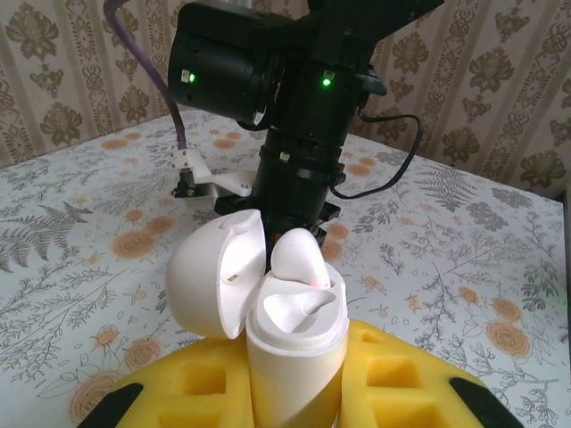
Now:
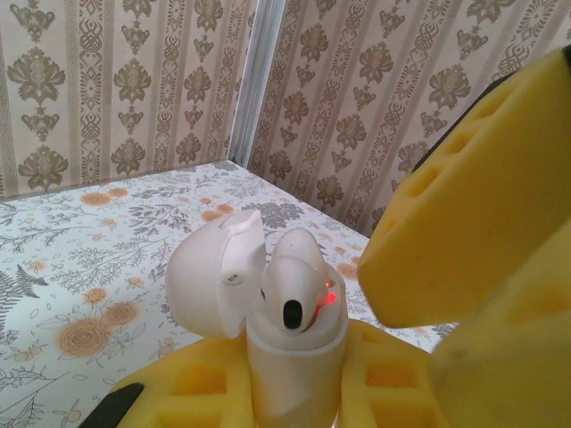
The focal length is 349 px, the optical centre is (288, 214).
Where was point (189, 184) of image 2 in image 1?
[196, 120]
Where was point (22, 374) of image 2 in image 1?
[92, 273]
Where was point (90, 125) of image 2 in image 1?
[92, 76]
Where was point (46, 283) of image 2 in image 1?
[91, 212]
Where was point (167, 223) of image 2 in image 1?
hidden
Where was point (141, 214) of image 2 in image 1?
[158, 150]
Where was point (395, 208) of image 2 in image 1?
moved
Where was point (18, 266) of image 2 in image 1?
[64, 202]
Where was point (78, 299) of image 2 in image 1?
[120, 219]
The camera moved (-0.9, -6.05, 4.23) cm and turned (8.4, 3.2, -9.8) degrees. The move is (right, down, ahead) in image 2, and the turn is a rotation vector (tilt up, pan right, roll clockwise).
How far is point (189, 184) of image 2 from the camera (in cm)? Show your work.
In image 1: (196, 120)
Lens distortion: small
With the camera's turn undone = (196, 120) rotated by (-8.4, -3.2, 9.8) degrees = (191, 156)
Parallax in y = 156 - 184 = -28 px
Pixels from centre = 156 - 214 = -58 px
Depth = (focal length * move down - pixels from centre * move ahead) / parallax = (349 * (-6.05) - (-58) * 4.23) / (-28) = (-2111.45 - (-245.34)) / (-28) = -1866.11 / (-28) = 66.6 cm
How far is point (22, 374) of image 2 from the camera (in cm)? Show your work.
In image 1: (92, 273)
Lens distortion: small
With the camera's turn undone = (92, 273) rotated by (-8.4, -3.2, 9.8) degrees = (47, 291)
Parallax in y = 291 - 374 = -83 px
Pixels from centre = 291 - 214 = 77 px
Depth = (focal length * move down - pixels from centre * move ahead) / parallax = (349 * (-6.05) - 77 * 4.23) / (-83) = (-2111.45 - 325.71) / (-83) = -2437.16 / (-83) = 29.4 cm
